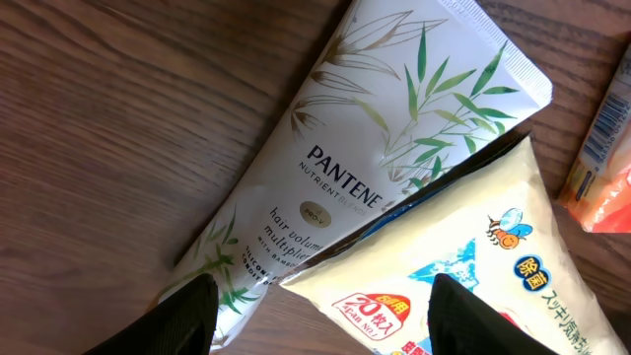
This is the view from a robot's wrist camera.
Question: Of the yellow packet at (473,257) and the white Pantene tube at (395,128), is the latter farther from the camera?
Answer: No.

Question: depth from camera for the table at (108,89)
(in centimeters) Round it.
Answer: 13

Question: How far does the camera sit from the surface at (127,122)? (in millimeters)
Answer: 143

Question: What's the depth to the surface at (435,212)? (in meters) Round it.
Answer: 0.13

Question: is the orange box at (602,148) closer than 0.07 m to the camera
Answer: No.

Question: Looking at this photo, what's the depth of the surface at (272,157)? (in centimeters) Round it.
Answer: 12

